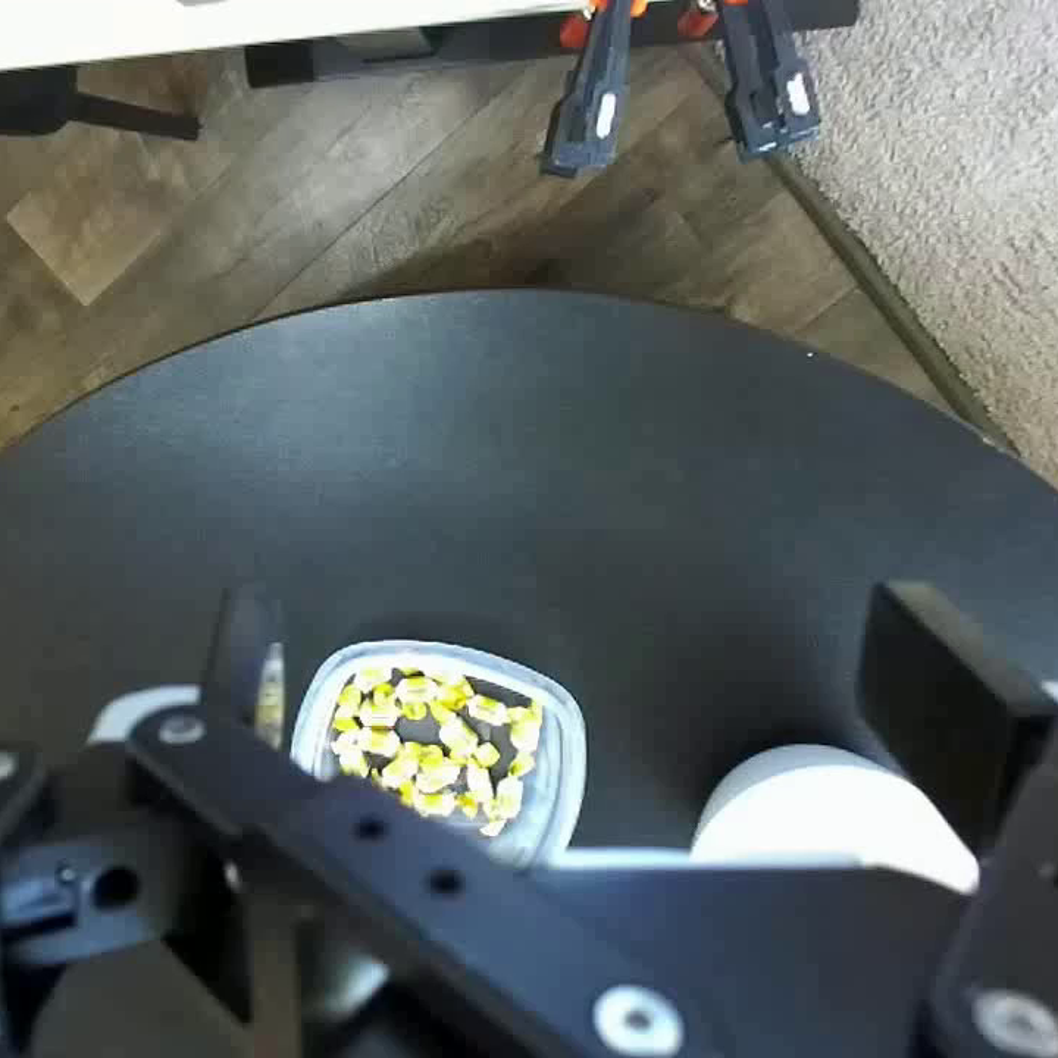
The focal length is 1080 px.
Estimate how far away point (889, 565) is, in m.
0.638
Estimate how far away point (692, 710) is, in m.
0.680
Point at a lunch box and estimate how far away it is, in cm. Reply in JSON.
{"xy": [563, 757], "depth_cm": 69.1}
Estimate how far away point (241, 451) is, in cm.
67.6
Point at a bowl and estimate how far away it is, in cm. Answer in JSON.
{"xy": [819, 816], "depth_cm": 65.0}
